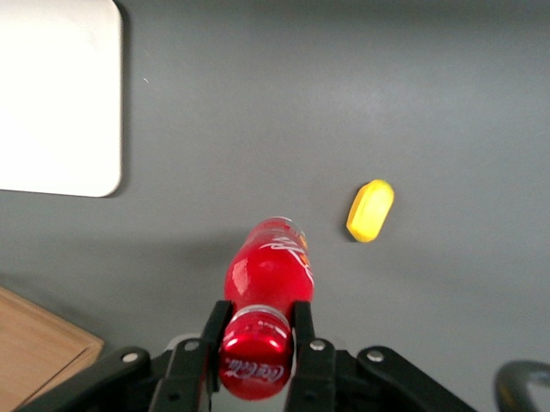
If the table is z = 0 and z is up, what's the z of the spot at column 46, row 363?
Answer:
Approx. 8.9 centimeters.
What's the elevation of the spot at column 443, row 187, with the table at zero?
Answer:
Approx. 0.0 centimeters.
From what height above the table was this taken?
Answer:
Approx. 46.7 centimeters.
